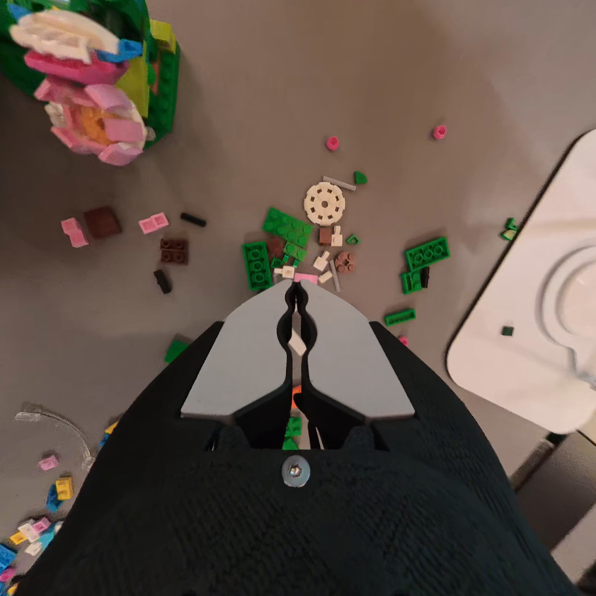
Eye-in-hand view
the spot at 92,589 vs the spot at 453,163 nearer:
The spot at 92,589
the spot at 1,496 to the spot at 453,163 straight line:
40.7 centimeters
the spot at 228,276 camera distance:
17.6 centimeters
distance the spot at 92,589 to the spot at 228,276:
15.2 centimeters
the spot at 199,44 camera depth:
14.9 centimeters
